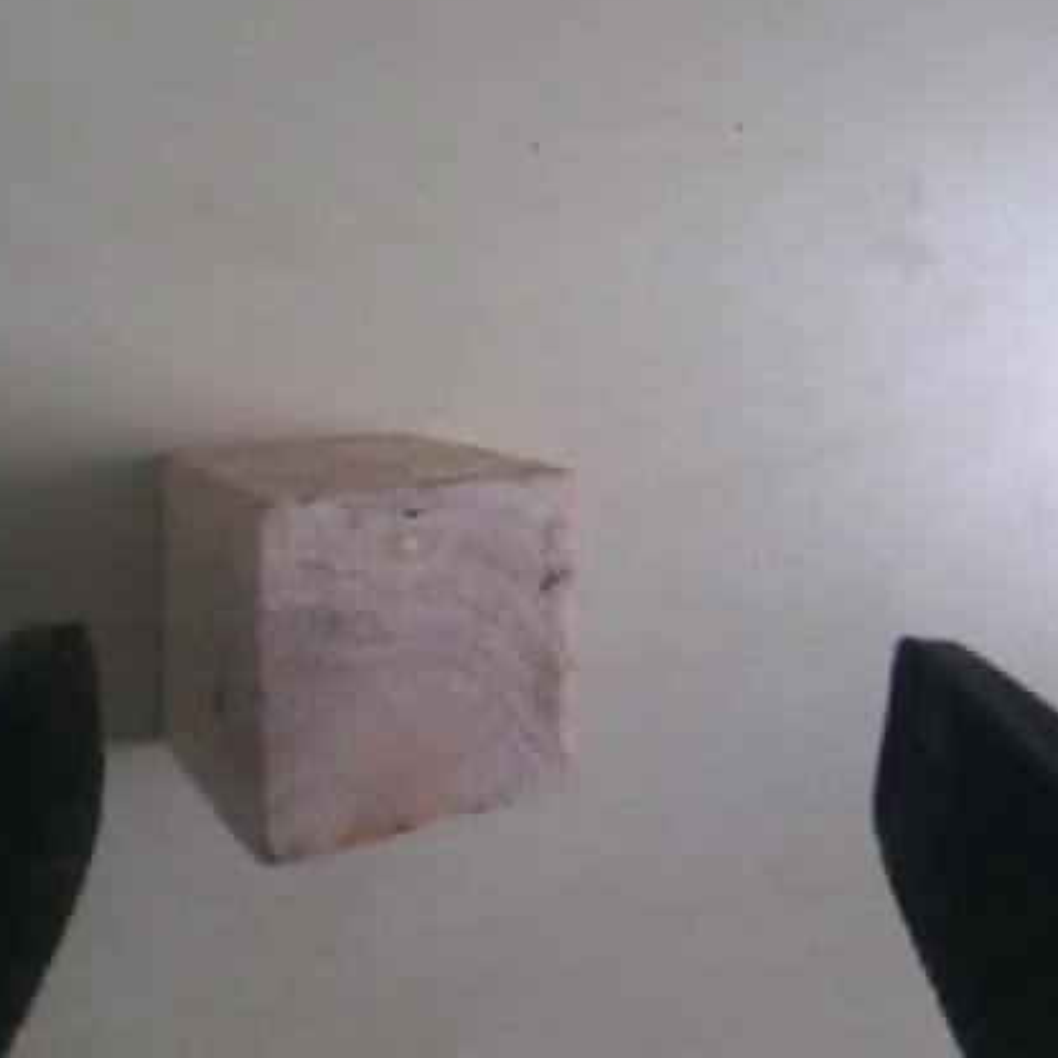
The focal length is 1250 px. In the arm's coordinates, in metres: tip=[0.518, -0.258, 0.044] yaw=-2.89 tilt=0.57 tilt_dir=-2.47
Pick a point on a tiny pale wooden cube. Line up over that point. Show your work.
Tiny pale wooden cube: pixel (372, 586)
Spot straight below the gripper: (402, 652)
Error right in the picture ≈ -0.003 m
Error up in the picture ≈ 0.008 m
Picture right, in the arm's axes = (cos(yaw), sin(yaw)) = (cos(-2.89), sin(-2.89)) = (-0.969, -0.249)
Picture up, in the arm's axes = (-sin(yaw), cos(yaw)) = (0.249, -0.969)
Move = error right · picture right + error up · picture up = -0.003 · (-0.969, -0.249) + 0.008 · (0.249, -0.969) = (0.005, -0.007) m
New position = tip + move = (0.518, -0.258) + (0.005, -0.007) = (0.523, -0.265) m
Distance to move = √(0.005² + (-0.007)²) = 0.009 m
Lined up already (within 0.02 m)? 0.009 < 0.02, so yes
